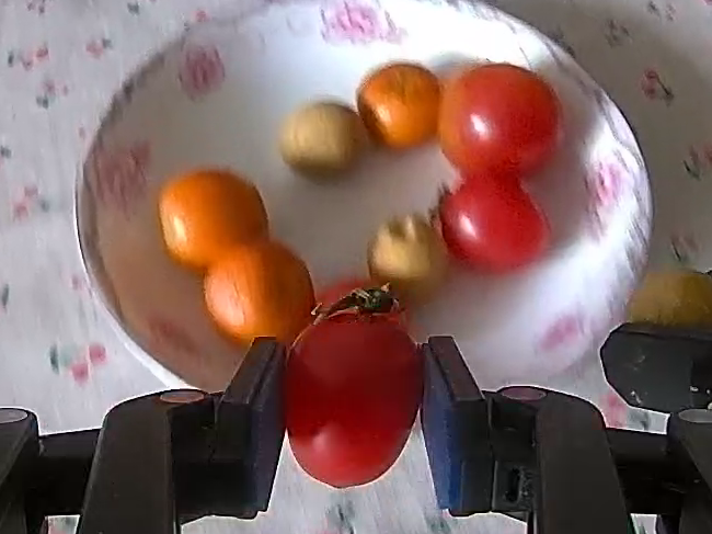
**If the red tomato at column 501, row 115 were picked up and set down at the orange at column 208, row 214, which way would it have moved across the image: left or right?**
left

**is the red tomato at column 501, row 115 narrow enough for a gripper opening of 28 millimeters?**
no

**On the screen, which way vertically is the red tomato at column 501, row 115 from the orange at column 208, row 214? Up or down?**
up

